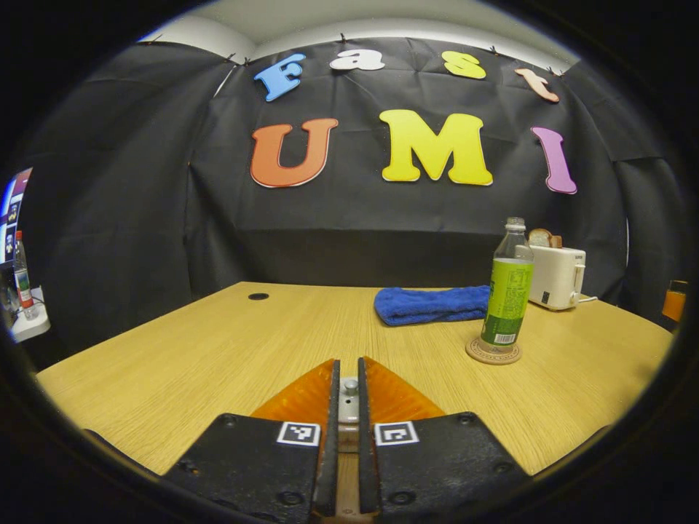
* **the coaster at [494, 351] observed depth (cm):** 24.7
* **depth reading for point [461, 394] (cm):** 18.2
* **lens-to-small metal knob at [349, 386] distance (cm):** 11.2
* **closer to camera (point [338, 228] vs point [329, 416]):** point [329, 416]
* **nearer item, point [417, 274] vs point [278, 402]:** point [278, 402]
* **point [416, 186] camera distance (cm):** 60.8
